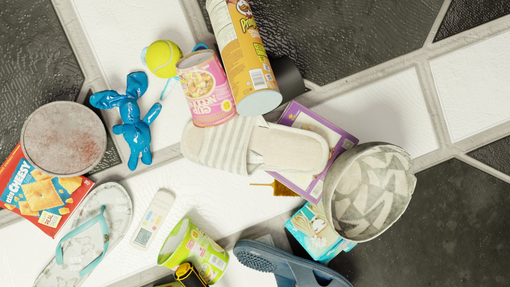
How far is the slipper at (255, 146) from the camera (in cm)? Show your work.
Edges: (180, 146), (328, 146)
Actual size across the view ~ 26.5 cm
Size in pixels = 328 - 180 = 148 px
Focal length ~ 370 px
Depth = focal length * actual size / size in pixels = 370 * 26.5 / 148 = 66.2 cm
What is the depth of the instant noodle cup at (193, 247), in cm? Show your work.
Edges: (166, 238), (228, 262)
Actual size across the view ~ 12.4 cm
Size in pixels = sqrt((228 - 166)**2 + (262 - 238)**2) = 66 px
Depth = focal length * actual size / size in pixels = 370 * 12.4 / 66 = 69.5 cm
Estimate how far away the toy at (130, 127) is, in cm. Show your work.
Edges: (107, 90), (149, 164)
Actual size across the view ~ 15.1 cm
Size in pixels = sqrt((149 - 107)**2 + (164 - 90)**2) = 85 px
Depth = focal length * actual size / size in pixels = 370 * 15.1 / 85 = 65.7 cm
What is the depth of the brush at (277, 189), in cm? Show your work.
Edges: (249, 184), (299, 196)
Actual size across the view ~ 10.2 cm
Size in pixels = sqrt((299 - 249)**2 + (196 - 184)**2) = 51 px
Depth = focal length * actual size / size in pixels = 370 * 10.2 / 51 = 74.0 cm
